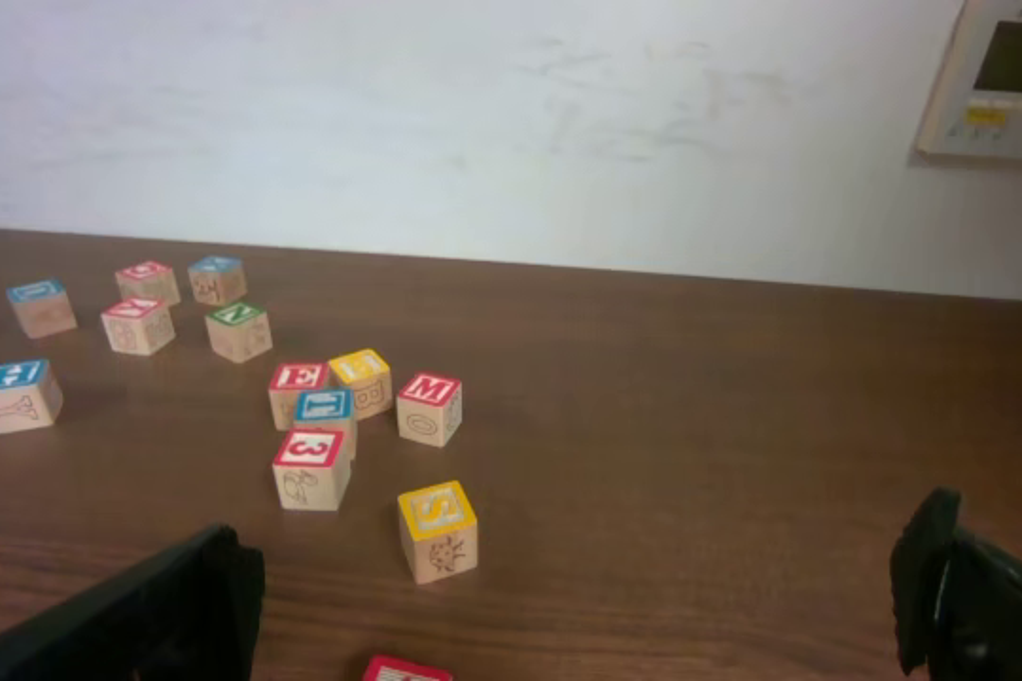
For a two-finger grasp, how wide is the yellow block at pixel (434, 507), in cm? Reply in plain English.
Somewhere near 3.0 centimeters.
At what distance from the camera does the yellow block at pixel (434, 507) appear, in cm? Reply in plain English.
The camera is 29.0 centimeters from the yellow block at pixel (434, 507).
